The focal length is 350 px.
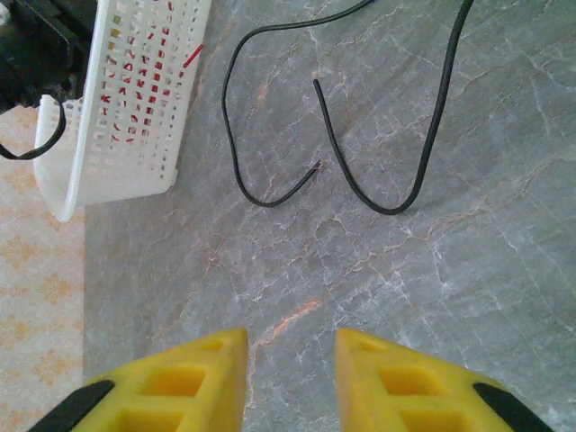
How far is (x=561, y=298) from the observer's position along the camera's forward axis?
5.23 inches

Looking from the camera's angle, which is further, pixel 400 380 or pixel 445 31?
pixel 445 31

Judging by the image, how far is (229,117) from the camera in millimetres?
315

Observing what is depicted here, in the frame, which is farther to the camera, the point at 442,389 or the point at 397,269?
the point at 397,269

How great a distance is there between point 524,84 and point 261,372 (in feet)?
0.773

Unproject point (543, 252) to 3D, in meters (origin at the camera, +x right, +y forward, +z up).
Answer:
(0.100, 0.138, -0.016)

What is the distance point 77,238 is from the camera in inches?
28.24

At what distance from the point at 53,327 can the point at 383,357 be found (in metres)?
0.763

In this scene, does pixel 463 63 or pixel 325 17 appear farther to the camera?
pixel 325 17

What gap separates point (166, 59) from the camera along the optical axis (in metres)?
0.337

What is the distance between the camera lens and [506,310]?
0.146 metres

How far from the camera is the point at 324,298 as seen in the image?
8.59 inches

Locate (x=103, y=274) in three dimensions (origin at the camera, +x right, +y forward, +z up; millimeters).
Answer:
(-294, 548, -96)

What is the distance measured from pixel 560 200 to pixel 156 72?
1.079 ft

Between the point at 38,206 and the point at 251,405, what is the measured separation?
2.140ft

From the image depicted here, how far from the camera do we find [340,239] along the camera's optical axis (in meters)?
0.213

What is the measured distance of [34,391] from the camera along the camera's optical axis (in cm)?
60.8
